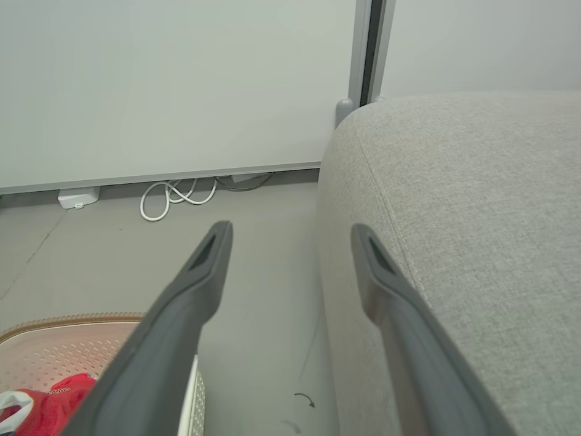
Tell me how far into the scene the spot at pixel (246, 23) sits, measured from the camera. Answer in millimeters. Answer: 554 mm
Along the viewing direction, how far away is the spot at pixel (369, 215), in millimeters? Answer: 268 mm
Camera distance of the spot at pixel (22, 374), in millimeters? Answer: 401 mm
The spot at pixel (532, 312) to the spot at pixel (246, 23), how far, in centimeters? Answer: 61 cm
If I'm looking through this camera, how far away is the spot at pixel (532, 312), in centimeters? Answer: 16 cm
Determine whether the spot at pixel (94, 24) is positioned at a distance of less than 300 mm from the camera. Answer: No
